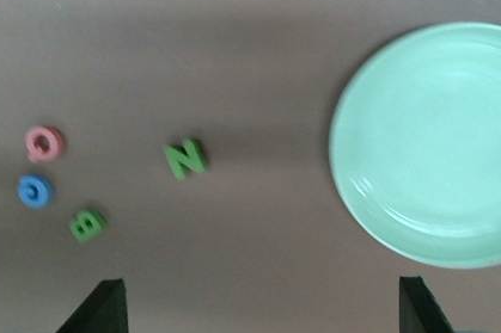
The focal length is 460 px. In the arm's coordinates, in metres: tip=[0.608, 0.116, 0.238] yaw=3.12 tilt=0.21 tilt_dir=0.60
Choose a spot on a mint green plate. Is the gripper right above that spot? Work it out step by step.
Mint green plate: at (466, 127)
Going straight down, the gripper lands at: (325, 123)
Error right in the picture ≈ 0.114 m
Error up in the picture ≈ 0.000 m
Picture right, in the arm's axes = (cos(yaw), sin(yaw)) = (cos(3.12), sin(3.12)) = (-1.000, 0.022)
Picture up, in the arm's axes = (-sin(yaw), cos(yaw)) = (-0.022, -1.000)
Move = error right × picture right + error up × picture up = 0.114 × (-1.000, 0.022) + 0.000 × (-0.022, -1.000) = (-0.114, 0.003) m
New position = tip + move = (0.608, 0.116) + (-0.114, 0.003) = (0.494, 0.119) m
Length of the move = √((-0.114)² + 0.003²) = 0.114 m
Lined up (within 0.02 m)? 0.114 ≥ 0.02, so no
